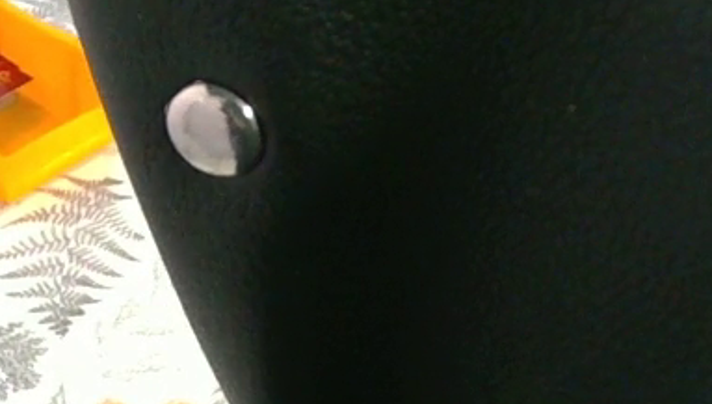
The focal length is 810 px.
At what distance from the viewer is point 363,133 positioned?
5.5 cm

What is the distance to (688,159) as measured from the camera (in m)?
0.046

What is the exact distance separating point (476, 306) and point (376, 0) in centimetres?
2.3

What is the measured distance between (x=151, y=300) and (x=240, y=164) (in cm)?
49.5

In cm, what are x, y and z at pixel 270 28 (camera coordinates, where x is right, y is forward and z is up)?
(-0.6, 5.3, 1.1)

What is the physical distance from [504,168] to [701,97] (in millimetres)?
13

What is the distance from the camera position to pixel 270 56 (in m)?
0.054

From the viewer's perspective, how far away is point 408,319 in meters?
0.062

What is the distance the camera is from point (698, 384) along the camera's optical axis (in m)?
0.050

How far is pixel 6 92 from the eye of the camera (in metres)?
0.624

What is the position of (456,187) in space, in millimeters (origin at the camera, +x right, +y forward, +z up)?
(7, 55, 1)

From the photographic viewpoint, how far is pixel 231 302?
2.72 inches

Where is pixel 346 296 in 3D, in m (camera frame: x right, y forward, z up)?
(-0.001, 0.064, -0.008)

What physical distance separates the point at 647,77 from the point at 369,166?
0.020m

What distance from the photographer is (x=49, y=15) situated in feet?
2.534

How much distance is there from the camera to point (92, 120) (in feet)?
1.953
